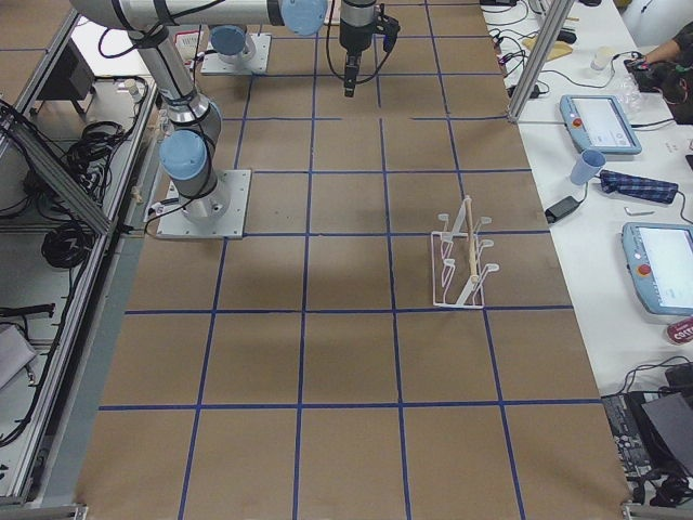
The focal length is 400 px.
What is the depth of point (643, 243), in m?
1.205
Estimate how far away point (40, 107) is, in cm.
237.9
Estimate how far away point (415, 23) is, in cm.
170.6
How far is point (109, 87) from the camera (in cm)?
247.8
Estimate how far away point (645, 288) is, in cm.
113.4
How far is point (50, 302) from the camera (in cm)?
177.6
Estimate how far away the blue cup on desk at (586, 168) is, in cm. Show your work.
True span ≈ 12.1 cm
Endpoints: (576, 184), (597, 152)
Span in pixels = √((597 − 576)² + (184 − 152)²) = 38 px
Distance = focal length × true span / span in pixels = 400 × 12.1 / 38 = 127.4 cm
